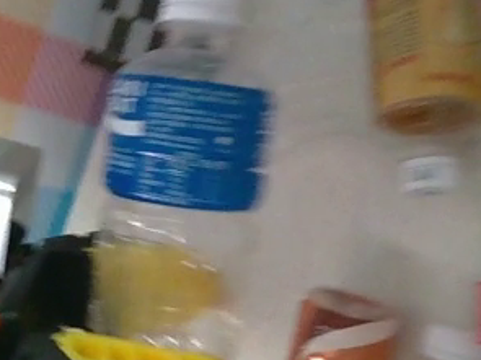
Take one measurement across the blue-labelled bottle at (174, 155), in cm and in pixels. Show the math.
Real size ≈ 5.6 cm
Opposite edges: (109, 149), (261, 164)
Size in the image = √((261 - 109)² + (164 - 149)²) = 153 px
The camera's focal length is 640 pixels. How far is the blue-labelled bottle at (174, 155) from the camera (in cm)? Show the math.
Depth = focal length · real size / size in the image = 640 · 5.6 / 153 = 23.4 cm
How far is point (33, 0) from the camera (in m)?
0.69
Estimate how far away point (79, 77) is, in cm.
75.7
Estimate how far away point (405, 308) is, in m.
0.40
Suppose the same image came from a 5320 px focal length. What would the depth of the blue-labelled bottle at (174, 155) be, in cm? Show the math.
Depth = focal length · real size / size in the image = 5320 · 5.6 / 153 = 194.7 cm
